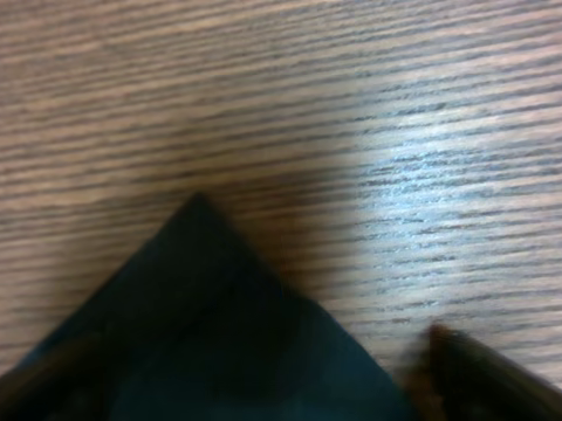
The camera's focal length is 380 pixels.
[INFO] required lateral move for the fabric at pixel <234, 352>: left
